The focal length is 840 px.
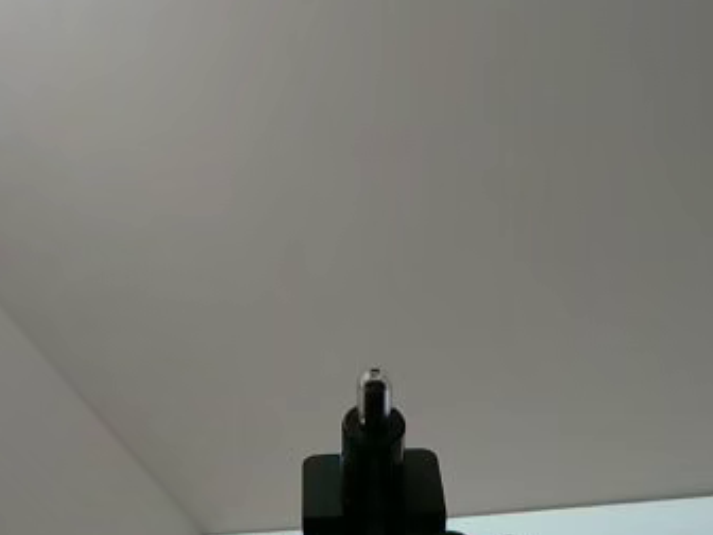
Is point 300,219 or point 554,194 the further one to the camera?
point 300,219

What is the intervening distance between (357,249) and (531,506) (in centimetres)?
26.2

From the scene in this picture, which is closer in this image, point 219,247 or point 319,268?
point 319,268

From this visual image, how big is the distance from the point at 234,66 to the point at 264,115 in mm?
38

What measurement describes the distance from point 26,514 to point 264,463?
0.26m

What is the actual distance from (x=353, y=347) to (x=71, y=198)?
0.944ft

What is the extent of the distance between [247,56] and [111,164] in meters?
0.20

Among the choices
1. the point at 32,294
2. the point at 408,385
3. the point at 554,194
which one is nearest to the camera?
the point at 554,194

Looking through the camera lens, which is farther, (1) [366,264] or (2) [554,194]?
(1) [366,264]

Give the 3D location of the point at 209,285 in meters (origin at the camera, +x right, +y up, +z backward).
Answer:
(-0.126, -0.015, -0.717)

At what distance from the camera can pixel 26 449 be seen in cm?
90.2

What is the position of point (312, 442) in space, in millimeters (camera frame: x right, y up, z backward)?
(-41, -163, -790)

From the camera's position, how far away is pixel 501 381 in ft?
2.00

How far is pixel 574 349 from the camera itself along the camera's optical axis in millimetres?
557

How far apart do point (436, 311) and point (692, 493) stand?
216mm

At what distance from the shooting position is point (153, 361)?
2.771 ft

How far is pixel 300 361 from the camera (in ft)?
2.36

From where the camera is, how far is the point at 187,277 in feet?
2.37

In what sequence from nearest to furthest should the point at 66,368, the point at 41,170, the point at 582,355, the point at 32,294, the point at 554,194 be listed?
1. the point at 554,194
2. the point at 582,355
3. the point at 41,170
4. the point at 32,294
5. the point at 66,368

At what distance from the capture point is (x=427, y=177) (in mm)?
527

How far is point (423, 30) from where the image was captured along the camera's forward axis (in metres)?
0.46

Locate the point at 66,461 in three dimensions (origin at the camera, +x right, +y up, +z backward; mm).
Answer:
(-320, -214, -928)

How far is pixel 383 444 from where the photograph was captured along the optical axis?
0.15 m
